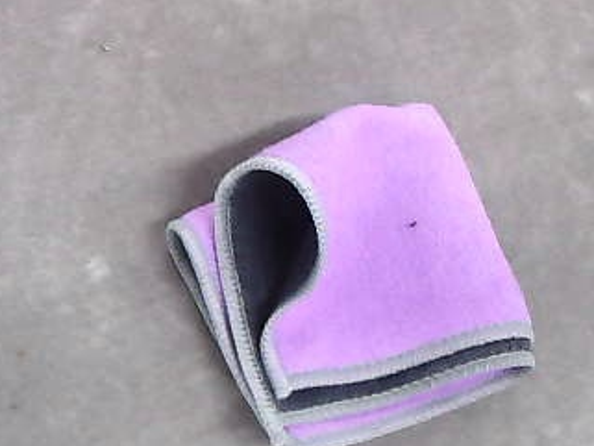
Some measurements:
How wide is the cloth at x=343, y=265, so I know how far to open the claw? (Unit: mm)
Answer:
approx. 122 millimeters
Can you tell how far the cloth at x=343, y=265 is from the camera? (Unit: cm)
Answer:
approx. 32.3 centimeters
